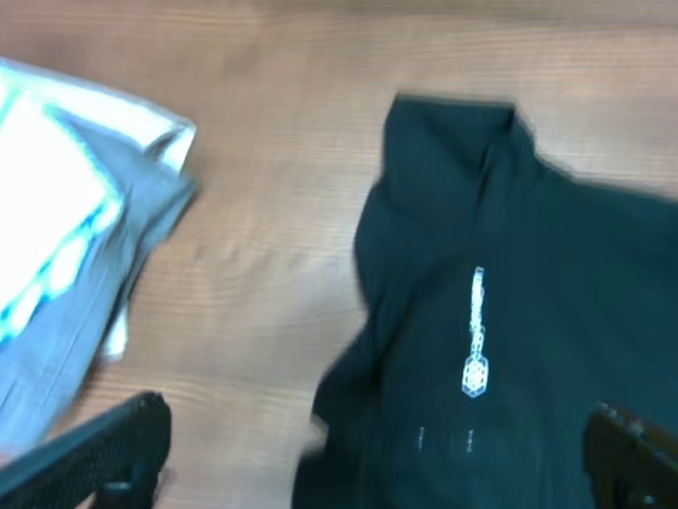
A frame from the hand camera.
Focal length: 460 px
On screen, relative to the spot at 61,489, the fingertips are higher.
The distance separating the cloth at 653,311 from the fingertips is 38.2 cm.
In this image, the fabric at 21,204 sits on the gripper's left.
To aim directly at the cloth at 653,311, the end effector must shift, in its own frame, down.
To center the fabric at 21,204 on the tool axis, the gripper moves 27.5 cm to the left and 4.5 cm down.
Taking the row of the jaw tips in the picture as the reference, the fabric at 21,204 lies above it.
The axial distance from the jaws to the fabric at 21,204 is 25.7 cm.
